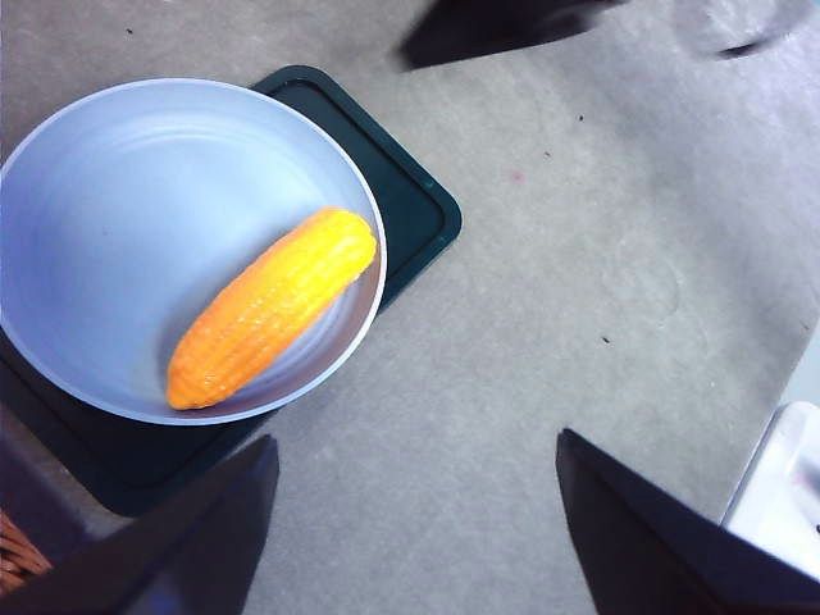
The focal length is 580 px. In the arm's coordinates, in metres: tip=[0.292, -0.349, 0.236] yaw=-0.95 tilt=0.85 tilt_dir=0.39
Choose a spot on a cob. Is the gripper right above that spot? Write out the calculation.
Cob: pixel (272, 309)
Spot straight below the gripper: (323, 539)
Error right in the picture ≈ -0.039 m
Error up in the picture ≈ 0.103 m
Picture right, in the arm's axes = (cos(yaw), sin(yaw)) = (cos(-0.95), sin(-0.95)) = (0.582, -0.813)
Picture up, in the arm's axes = (-sin(yaw), cos(yaw)) = (0.813, 0.582)
Move = error right × picture right + error up × picture up = -0.039 × (0.582, -0.813) + 0.103 × (0.813, 0.582) = (0.061, 0.092) m
New position = tip + move = (0.292, -0.349) + (0.061, 0.092) = (0.353, -0.257) m
Distance to move = √(0.061² + 0.092²) = 0.110 m
Lined up (within 0.02 m)? 0.110 ≥ 0.02, so no
